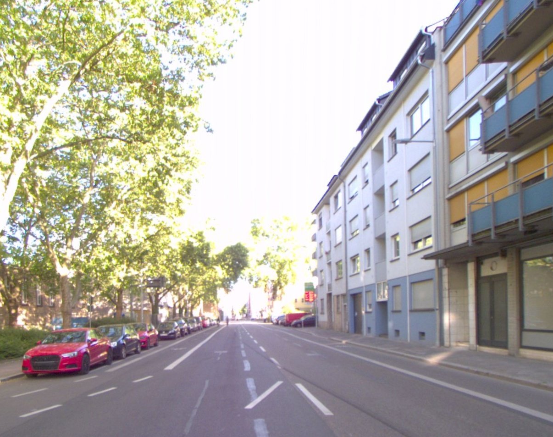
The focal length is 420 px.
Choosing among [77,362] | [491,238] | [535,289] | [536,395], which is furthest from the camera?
[535,289]

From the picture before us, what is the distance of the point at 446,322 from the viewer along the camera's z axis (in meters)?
17.5

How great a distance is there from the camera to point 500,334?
14.4 meters

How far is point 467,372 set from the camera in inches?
455

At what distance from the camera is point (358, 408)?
7.05m

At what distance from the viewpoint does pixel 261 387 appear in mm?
9212

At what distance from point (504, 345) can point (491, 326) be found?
0.92 meters

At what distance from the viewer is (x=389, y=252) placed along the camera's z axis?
24.5 metres

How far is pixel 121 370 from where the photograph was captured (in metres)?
12.9

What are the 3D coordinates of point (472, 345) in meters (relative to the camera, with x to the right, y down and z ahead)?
(7.14, 4.72, 15.55)

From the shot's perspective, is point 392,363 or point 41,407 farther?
point 392,363

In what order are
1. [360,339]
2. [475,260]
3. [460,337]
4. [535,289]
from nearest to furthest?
[535,289], [475,260], [460,337], [360,339]

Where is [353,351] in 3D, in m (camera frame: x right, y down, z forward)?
(3.55, 6.18, 18.96)

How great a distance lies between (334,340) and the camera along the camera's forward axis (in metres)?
26.8

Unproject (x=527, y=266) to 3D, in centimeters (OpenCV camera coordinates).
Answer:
(758, 163, 1374)

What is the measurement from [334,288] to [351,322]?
572 centimetres

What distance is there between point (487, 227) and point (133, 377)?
36.7 feet

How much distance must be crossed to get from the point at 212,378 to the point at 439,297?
36.3 feet

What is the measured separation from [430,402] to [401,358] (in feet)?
28.1

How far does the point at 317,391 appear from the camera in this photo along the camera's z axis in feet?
28.5

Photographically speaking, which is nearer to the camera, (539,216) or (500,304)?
(539,216)

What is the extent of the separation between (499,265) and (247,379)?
31.5 feet

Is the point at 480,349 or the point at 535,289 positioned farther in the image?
the point at 480,349
